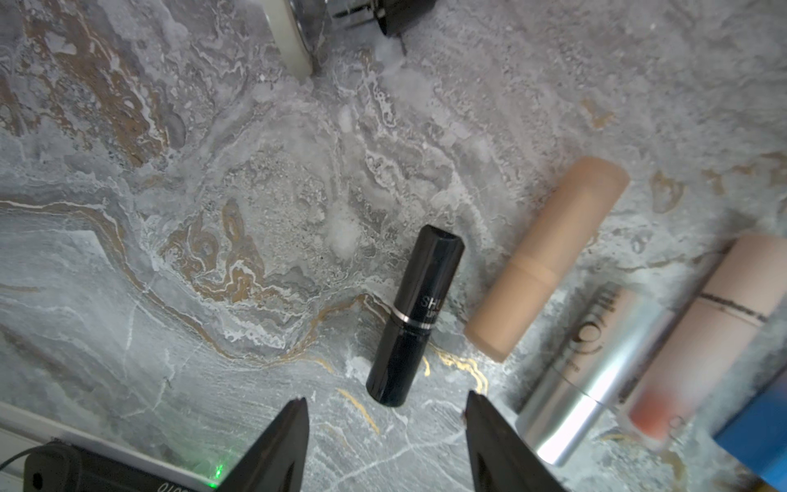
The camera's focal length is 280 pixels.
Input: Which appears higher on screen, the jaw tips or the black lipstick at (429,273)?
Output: The black lipstick at (429,273).
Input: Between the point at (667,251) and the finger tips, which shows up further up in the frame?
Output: The point at (667,251).
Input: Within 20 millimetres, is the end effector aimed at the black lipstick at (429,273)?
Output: Nope.
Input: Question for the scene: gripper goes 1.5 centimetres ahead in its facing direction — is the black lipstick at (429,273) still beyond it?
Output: Yep.
